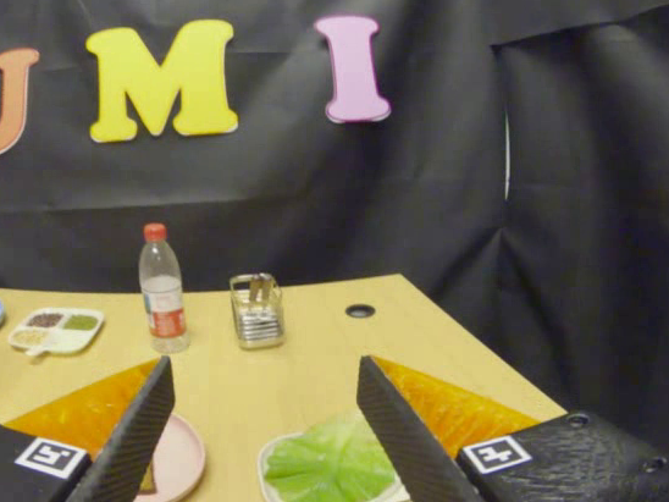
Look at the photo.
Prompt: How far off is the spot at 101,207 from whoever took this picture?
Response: about 79.2cm

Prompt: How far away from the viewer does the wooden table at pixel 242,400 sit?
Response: about 46.6cm

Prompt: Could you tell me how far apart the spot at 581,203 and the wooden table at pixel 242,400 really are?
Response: about 77.9cm

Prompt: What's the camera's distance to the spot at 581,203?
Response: about 73.5cm

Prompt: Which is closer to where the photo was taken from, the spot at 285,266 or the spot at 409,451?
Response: the spot at 409,451

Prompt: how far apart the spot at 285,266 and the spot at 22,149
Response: about 73.6cm

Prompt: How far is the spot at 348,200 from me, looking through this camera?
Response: about 96.0cm

